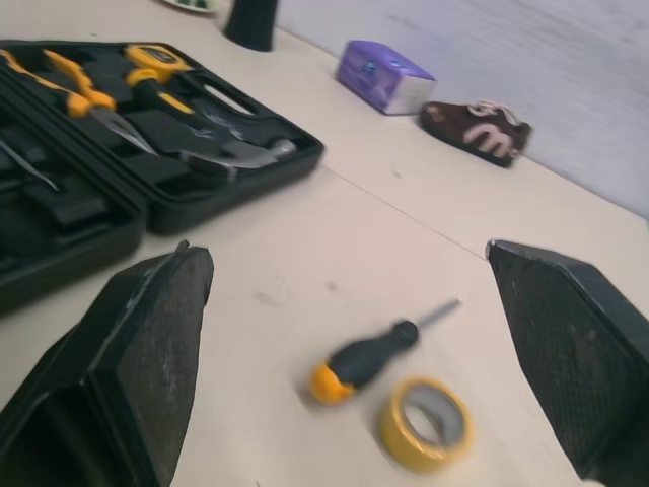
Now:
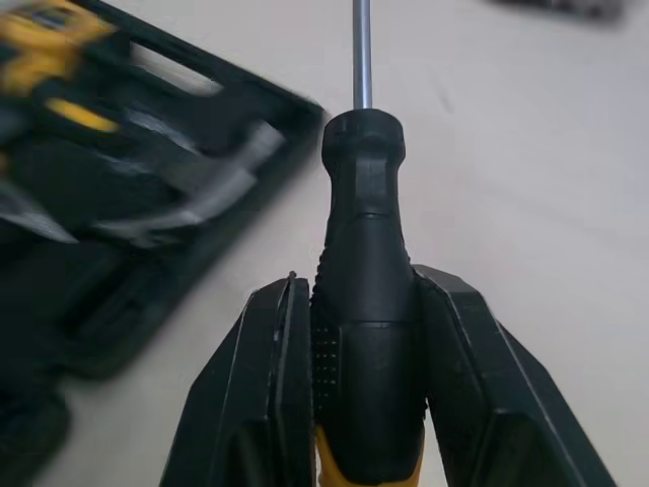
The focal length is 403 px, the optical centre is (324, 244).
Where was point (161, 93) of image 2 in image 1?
[222, 108]
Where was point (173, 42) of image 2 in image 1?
[232, 87]
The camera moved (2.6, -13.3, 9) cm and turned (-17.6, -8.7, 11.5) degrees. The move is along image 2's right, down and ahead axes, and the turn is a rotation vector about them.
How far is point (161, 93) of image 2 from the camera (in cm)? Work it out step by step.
Same point in image 1: (222, 108)
Lens distortion: small
Corrected for the turn = (222, 108) rotated by (17.6, 8.7, -11.5) degrees = (233, -21)
Disparity in y = -21 - 93 = -114 px
Pixels from centre = -21 - 244 = -265 px
Depth = (focal length * move down - pixels from centre * move ahead) / disparity = (403 * (-13.3) - (-265) * 9) / (-114) = (-5359.9 - (-2385)) / (-114) = -2974.9 / (-114) = 26.1 cm
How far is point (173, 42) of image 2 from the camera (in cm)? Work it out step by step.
Same point in image 1: (232, 87)
Lens distortion: small
Corrected for the turn = (232, 87) rotated by (17.6, 8.7, -11.5) degrees = (237, -51)
Disparity in y = -51 - 42 = -93 px
Pixels from centre = -51 - 244 = -295 px
Depth = (focal length * move down - pixels from centre * move ahead) / disparity = (403 * (-13.3) - (-295) * 9) / (-93) = (-5359.9 - (-2655)) / (-93) = -2704.9 / (-93) = 29.1 cm
